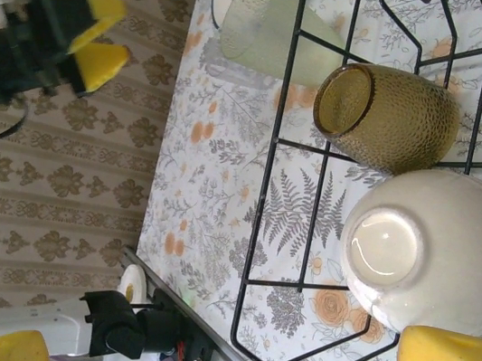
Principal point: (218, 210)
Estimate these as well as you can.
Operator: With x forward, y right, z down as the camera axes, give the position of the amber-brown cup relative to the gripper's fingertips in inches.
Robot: (4.8, 4.0, -3.7)
